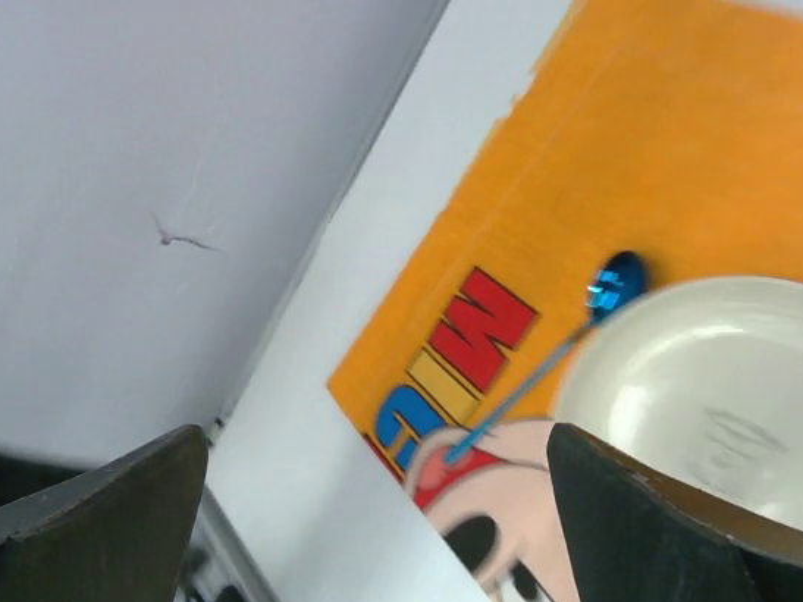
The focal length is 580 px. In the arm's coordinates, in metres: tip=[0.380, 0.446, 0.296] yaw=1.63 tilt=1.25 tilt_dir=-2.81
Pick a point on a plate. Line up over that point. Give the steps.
Plate: pixel (721, 381)
Going straight down, the gripper lands at: (651, 488)
Offset right in the image ≈ 0.049 m
Offset up in the image ≈ 0.060 m
Image right, in the arm's axes = (cos(yaw), sin(yaw)) = (cos(1.63), sin(1.63)) = (-0.059, 0.998)
Image up, in the arm's axes = (-sin(yaw), cos(yaw)) = (-0.998, -0.059)
Move = offset right × image right + offset up × image up = 0.049 × (-0.059, 0.998) + 0.060 × (-0.998, -0.059) = (-0.063, 0.045) m
Target = tip + move = (0.380, 0.446) + (-0.063, 0.045) = (0.317, 0.491) m
Length of the move = √((-0.063)² + 0.045²) = 0.077 m
Lined up to begin with (within 0.02 m)? 0.077 ≥ 0.02, so no
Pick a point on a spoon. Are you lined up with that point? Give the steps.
Spoon: pixel (620, 282)
Going straight down, the gripper lands at: (651, 488)
Offset right in the image ≈ 0.003 m
Offset up in the image ≈ 0.128 m
Image right, in the arm's axes = (cos(yaw), sin(yaw)) = (cos(1.63), sin(1.63)) = (-0.059, 0.998)
Image up, in the arm's axes = (-sin(yaw), cos(yaw)) = (-0.998, -0.059)
Move = offset right × image right + offset up × image up = 0.003 × (-0.059, 0.998) + 0.128 × (-0.998, -0.059) = (-0.128, -0.005) m
Target = tip + move = (0.380, 0.446) + (-0.128, -0.005) = (0.252, 0.441) m
Length of the move = √((-0.128)² + (-0.005)²) = 0.128 m
Lined up (within 0.02 m)? 0.128 ≥ 0.02, so no
